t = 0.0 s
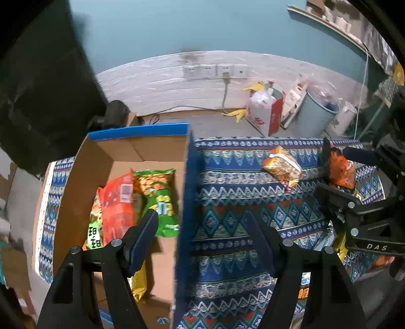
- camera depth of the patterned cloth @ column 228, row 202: 276 mm
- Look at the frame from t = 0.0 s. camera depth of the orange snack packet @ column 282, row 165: 272 mm
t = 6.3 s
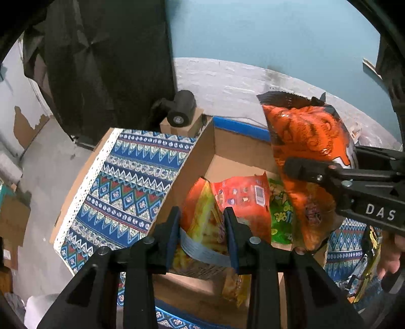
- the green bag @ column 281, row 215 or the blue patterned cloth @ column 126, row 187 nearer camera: the green bag
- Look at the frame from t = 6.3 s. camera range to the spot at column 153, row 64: 550 mm
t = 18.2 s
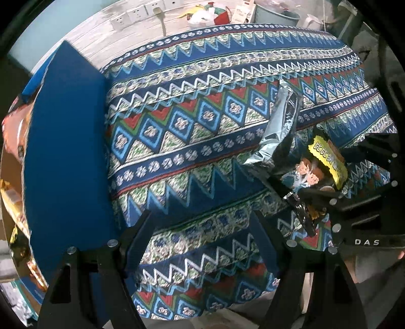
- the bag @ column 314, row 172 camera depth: 114 mm
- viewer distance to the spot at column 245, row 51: 195 mm
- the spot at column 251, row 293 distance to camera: 117 mm
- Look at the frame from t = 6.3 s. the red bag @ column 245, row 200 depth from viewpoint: 227 mm
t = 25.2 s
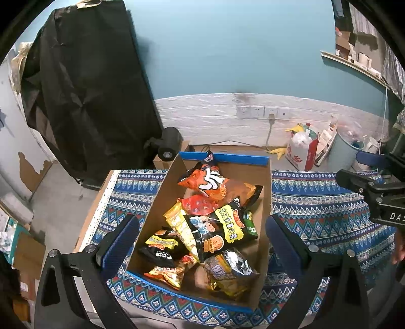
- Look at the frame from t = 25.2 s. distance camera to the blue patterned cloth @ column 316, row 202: 349 mm
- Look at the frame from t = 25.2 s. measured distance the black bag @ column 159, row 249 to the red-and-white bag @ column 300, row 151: 831 mm
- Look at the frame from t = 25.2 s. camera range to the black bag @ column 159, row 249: 233 mm
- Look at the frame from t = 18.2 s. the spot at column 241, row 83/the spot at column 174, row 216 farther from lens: the spot at column 241, row 83
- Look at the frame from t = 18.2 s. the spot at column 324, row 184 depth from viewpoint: 108 mm
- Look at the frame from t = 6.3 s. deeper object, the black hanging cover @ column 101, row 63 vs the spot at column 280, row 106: the black hanging cover @ column 101, row 63
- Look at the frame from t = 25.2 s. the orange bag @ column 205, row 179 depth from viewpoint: 297 mm
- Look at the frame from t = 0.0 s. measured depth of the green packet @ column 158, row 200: 233 mm
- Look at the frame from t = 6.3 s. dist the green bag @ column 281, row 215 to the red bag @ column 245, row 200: 69 mm
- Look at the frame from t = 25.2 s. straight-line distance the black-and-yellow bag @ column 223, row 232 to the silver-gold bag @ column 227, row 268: 75 mm
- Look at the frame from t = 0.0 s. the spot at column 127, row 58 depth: 567 mm
